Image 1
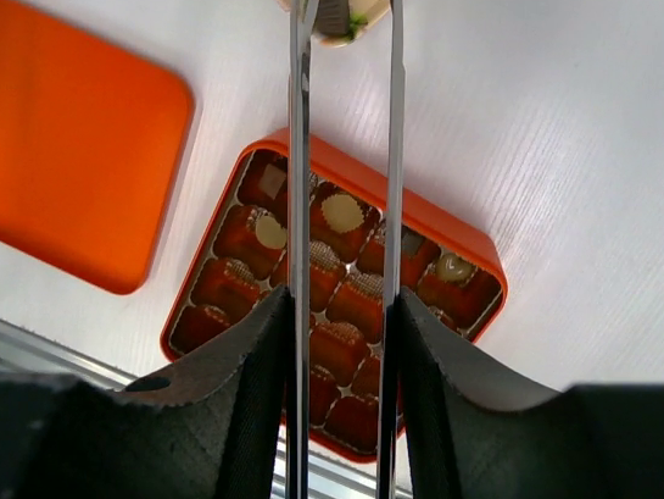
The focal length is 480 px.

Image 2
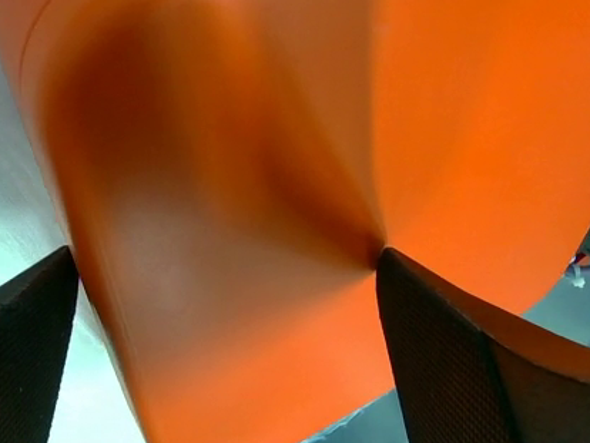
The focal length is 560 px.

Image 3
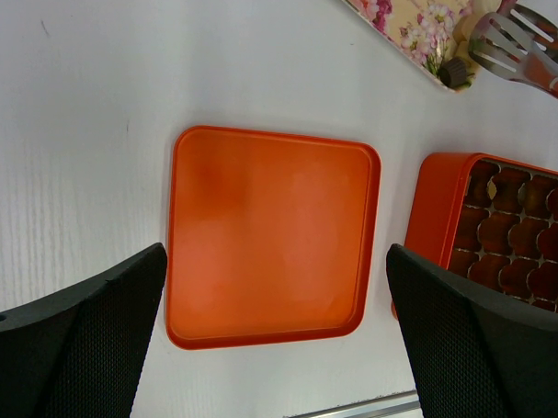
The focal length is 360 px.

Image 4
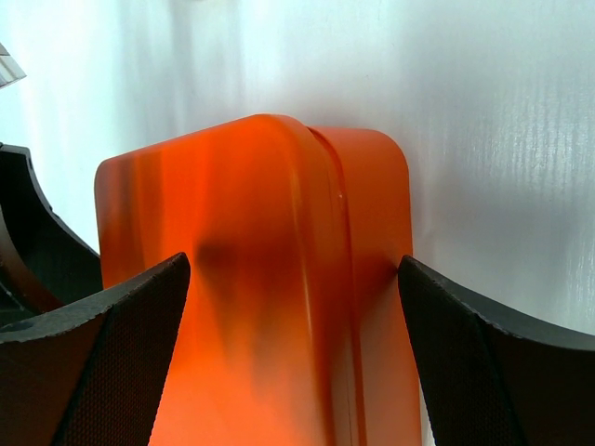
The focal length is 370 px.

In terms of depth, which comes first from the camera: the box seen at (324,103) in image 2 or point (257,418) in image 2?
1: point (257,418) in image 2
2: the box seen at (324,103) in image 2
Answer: 2
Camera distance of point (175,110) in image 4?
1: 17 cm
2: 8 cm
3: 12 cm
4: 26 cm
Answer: 4
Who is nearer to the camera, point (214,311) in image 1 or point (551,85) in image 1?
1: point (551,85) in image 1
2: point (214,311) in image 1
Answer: 1
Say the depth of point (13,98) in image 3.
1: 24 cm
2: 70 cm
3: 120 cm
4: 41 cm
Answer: 1
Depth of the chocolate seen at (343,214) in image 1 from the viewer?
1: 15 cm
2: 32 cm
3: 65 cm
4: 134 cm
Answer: 2
